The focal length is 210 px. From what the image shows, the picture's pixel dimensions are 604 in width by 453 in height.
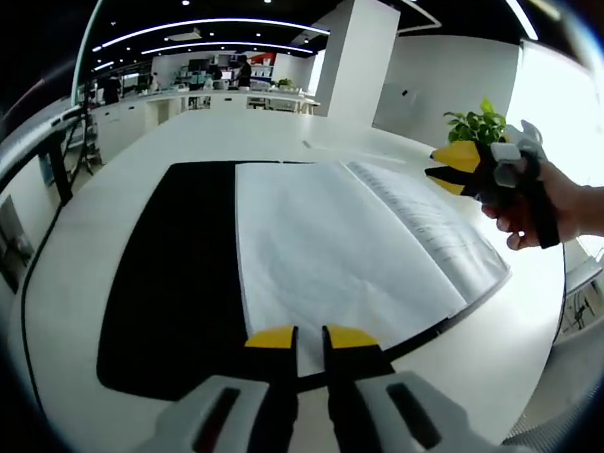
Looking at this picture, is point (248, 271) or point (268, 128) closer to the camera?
point (248, 271)

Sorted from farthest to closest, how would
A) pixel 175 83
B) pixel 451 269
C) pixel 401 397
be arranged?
pixel 175 83, pixel 451 269, pixel 401 397

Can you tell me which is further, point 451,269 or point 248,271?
point 451,269

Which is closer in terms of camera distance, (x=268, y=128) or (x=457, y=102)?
(x=268, y=128)

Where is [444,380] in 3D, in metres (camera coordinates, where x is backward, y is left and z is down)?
(-0.094, -0.102, 0.112)

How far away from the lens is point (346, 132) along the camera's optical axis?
0.706 metres

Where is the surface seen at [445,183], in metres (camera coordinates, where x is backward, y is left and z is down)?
(-0.178, -0.148, -0.045)

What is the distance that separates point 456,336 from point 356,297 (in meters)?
0.102

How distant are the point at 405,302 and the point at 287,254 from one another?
104 millimetres

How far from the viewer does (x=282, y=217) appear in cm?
21.3

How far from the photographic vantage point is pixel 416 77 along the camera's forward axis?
2.323 meters

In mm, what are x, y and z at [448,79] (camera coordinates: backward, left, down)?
(-1829, -1992, -2052)

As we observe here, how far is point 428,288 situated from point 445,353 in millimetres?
62

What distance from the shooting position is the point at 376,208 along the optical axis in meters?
0.248

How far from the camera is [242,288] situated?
14.1cm

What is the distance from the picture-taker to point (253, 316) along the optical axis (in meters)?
0.124

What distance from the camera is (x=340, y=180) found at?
29.9cm

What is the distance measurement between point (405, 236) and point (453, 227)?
0.121 m

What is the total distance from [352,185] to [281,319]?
219mm

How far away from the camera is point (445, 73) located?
183.6 centimetres

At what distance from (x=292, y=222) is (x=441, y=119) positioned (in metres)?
3.041

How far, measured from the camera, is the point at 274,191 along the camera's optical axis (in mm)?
253

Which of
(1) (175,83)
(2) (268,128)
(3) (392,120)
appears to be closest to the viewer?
(2) (268,128)
